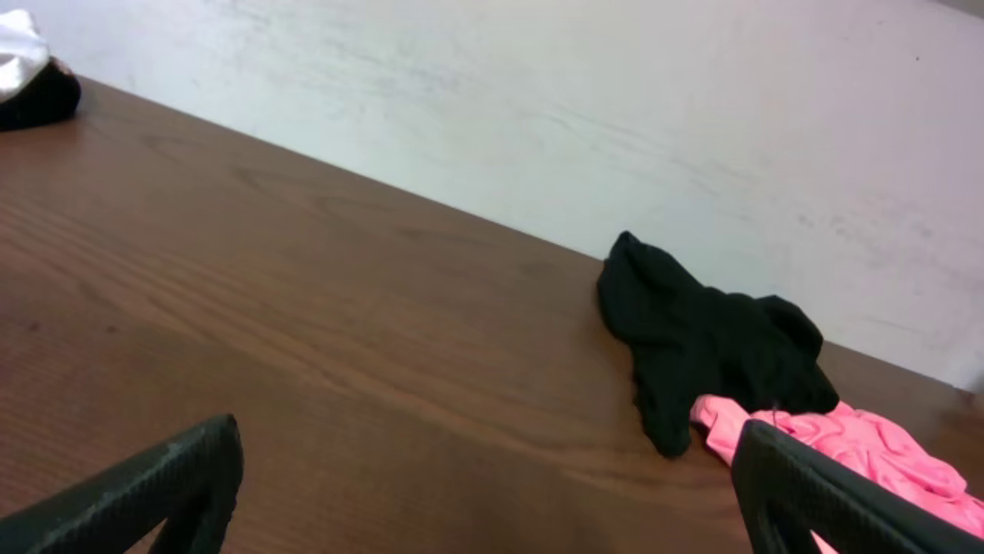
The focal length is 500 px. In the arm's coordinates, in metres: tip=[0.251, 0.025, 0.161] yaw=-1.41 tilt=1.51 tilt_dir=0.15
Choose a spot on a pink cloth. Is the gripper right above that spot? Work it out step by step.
Pink cloth: pixel (849, 433)
Spot straight below the gripper: below the picture
Offset right in the picture: about 0.341 m
Offset up in the picture: about 0.231 m
Picture right, in the arm's axes = (cos(yaw), sin(yaw)) = (cos(-1.41), sin(-1.41)) = (0.160, -0.987)
Picture up, in the arm's axes = (-sin(yaw), cos(yaw)) = (0.987, 0.160)
Move = offset right * picture right + offset up * picture up = 0.341 * (0.160, -0.987) + 0.231 * (0.987, 0.160) = (0.283, -0.300) m
Target = tip + move = (0.251, 0.025) + (0.283, -0.300) = (0.534, -0.275) m
Distance to move = sqrt(0.283^2 + (-0.300)^2) = 0.412 m
Lined up (within 0.02 m)? 0.412 >= 0.02, so no
